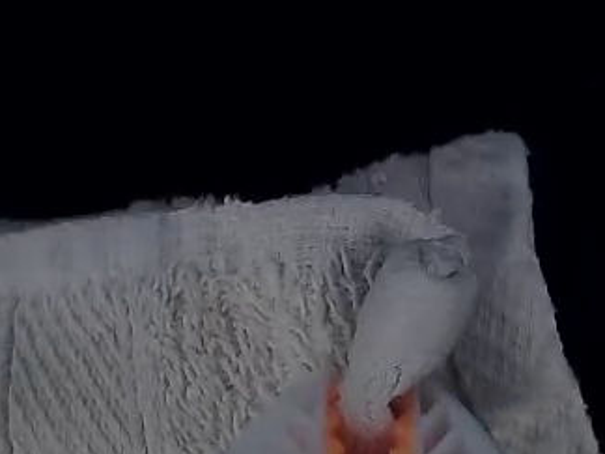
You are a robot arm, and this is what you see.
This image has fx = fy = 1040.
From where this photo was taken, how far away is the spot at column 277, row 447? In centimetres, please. ~12.1 cm
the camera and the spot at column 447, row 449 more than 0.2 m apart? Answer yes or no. no
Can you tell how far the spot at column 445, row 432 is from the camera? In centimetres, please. ~12.1 cm
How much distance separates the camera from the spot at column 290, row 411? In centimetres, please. ~12.5 cm
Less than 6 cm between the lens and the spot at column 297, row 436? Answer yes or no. no
